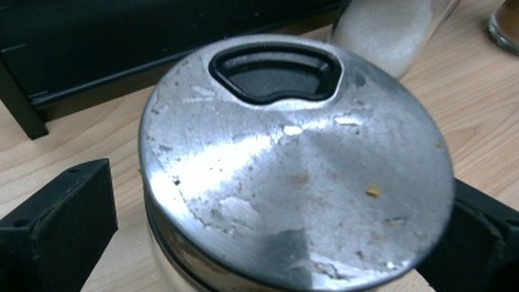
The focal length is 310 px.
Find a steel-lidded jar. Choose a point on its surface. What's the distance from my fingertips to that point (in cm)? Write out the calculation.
Where the fingertips would meet: at (251, 190), depth: about 11.2 cm
Steel-lidded jar: at (298, 174), depth: about 4.8 cm
Ahead = object depth - fingertip depth = 4.8 - 11.2 = -6.4 cm
Right of the fingertips: about 0.1 cm
Down from the fingertips: about -0.6 cm
Total distance = sqrt(ahead^2 + right^2 + down^2) = sqrt((-6.4)^2 + 0.1^2 + (-0.6)^2) = 6.4 cm
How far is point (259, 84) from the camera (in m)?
0.061
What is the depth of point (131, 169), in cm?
17.0
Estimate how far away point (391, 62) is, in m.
0.195
